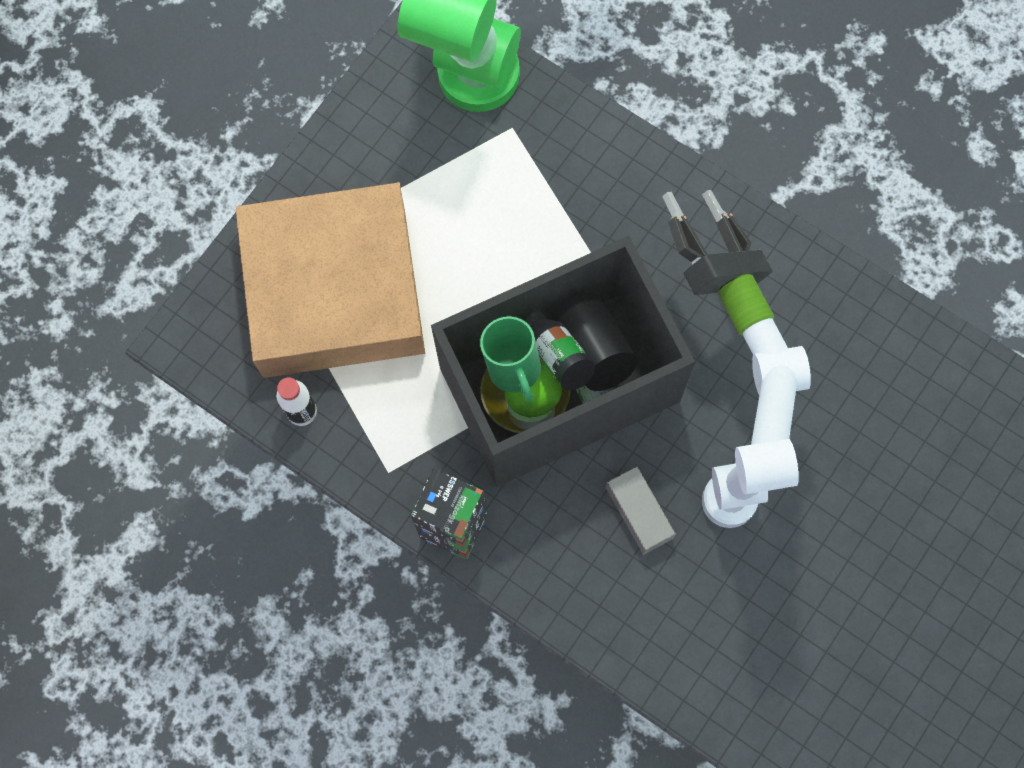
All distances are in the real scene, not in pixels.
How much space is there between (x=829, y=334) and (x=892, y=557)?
343 millimetres

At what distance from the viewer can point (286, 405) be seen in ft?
7.241

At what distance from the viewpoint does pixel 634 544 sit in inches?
88.76

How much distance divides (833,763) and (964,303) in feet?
4.579

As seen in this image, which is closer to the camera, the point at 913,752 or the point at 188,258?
the point at 913,752

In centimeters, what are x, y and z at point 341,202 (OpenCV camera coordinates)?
(-25.1, -26.7, 229.7)

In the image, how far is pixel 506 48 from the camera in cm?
230.3

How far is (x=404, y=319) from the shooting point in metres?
2.249

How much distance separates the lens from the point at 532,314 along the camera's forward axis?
2.190 metres

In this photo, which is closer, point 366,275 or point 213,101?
point 366,275

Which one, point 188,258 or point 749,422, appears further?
point 188,258

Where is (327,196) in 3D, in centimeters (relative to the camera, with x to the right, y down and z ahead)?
(-27.2, -27.7, 230.0)

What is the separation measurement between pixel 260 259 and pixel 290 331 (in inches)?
4.72

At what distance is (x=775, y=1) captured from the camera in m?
3.458

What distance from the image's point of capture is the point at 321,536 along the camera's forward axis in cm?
316.0

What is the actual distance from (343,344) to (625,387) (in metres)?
0.427

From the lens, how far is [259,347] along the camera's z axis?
88.22 inches
